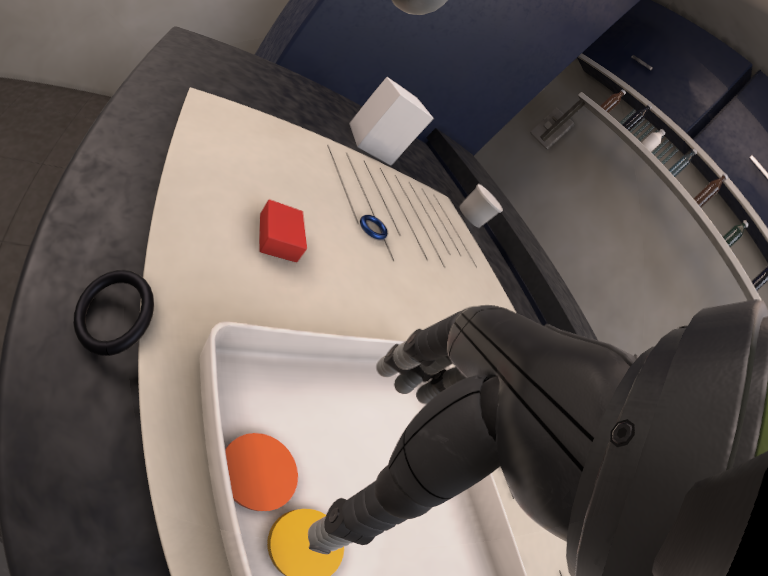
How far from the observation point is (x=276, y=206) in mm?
416

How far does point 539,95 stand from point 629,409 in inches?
119.43

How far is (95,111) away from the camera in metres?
1.242

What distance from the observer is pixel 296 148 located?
0.610 m

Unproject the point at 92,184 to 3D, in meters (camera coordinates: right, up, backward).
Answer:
(-0.370, 0.132, -0.292)

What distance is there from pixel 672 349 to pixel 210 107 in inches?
27.31

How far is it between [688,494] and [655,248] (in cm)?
230.5

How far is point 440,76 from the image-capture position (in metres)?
1.369

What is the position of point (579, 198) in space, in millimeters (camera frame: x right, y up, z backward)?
(1377, 630, -1999)

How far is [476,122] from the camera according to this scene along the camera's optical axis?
1.677m

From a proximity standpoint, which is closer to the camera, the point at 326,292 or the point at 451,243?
the point at 326,292

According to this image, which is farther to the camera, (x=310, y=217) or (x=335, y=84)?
(x=335, y=84)

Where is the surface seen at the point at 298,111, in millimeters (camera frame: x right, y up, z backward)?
(-235, 485, -803)

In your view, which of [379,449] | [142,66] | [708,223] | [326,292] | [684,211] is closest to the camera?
[379,449]

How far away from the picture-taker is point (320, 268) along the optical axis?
449 mm

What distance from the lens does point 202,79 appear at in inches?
23.49

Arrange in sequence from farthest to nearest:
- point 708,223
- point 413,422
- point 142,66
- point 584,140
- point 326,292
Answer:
point 584,140
point 708,223
point 142,66
point 326,292
point 413,422

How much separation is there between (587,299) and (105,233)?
2330mm

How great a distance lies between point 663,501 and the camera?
21 millimetres

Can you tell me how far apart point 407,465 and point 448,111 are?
1816 mm

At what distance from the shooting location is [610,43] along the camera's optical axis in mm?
1513

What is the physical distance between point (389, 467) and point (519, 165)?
273.7cm

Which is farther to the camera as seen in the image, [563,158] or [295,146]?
[563,158]
